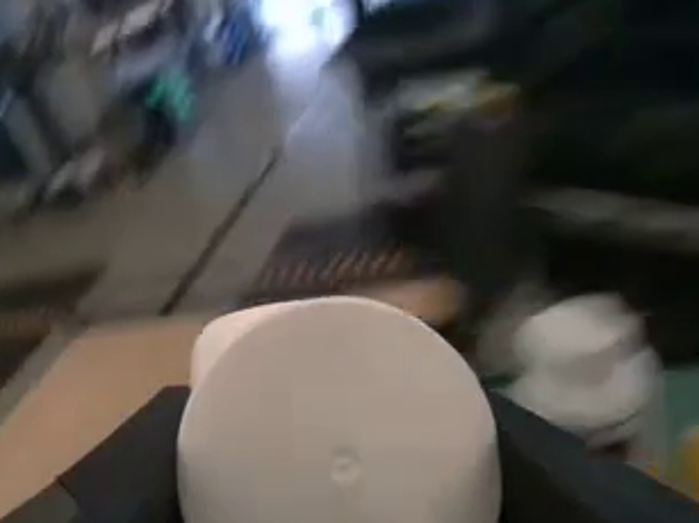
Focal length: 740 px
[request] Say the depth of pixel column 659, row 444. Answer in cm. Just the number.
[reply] 48.9
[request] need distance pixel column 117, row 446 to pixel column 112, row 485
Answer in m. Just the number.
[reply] 0.010
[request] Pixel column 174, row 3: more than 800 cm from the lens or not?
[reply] no
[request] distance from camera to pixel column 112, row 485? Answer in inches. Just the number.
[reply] 2.8
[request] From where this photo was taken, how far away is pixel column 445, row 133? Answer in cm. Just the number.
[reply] 24.5
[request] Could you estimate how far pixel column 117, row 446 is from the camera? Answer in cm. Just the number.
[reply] 8.1
